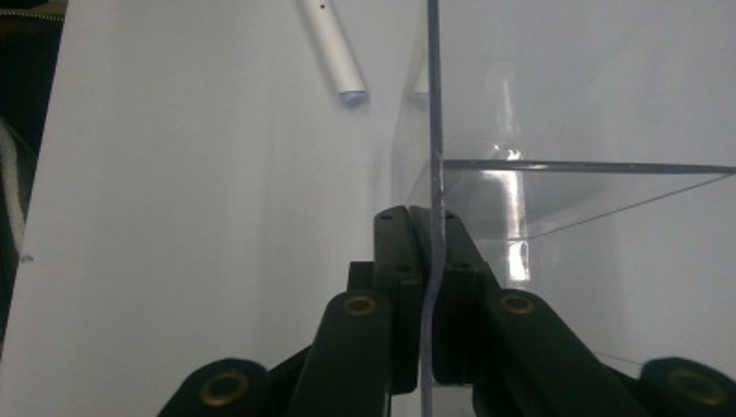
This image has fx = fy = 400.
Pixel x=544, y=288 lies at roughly 7.1 in from the camera.
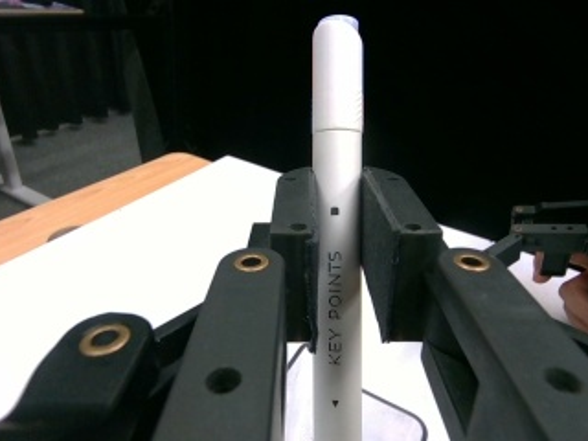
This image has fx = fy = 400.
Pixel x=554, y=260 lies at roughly 11.0 in from the camera.
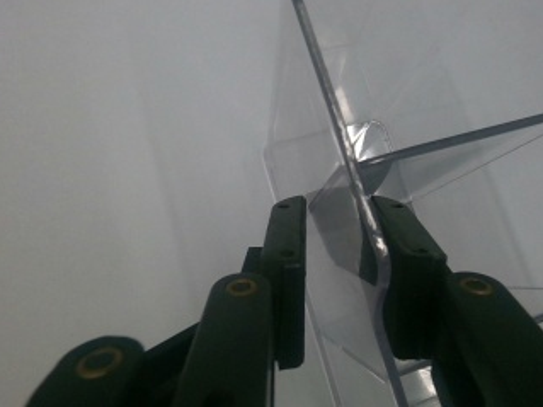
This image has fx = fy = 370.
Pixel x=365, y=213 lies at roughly 3.1 in from the camera.
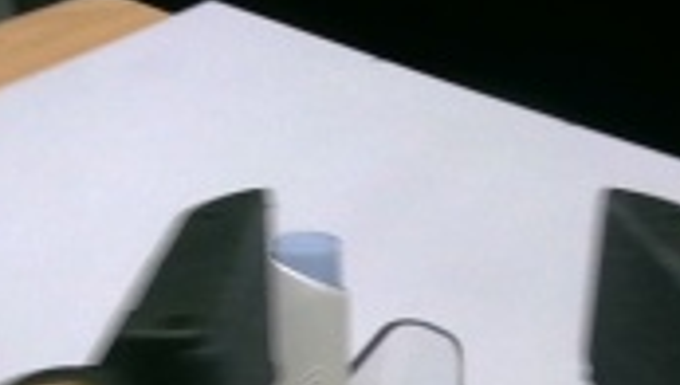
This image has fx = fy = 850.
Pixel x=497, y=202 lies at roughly 16.8 in from the camera.
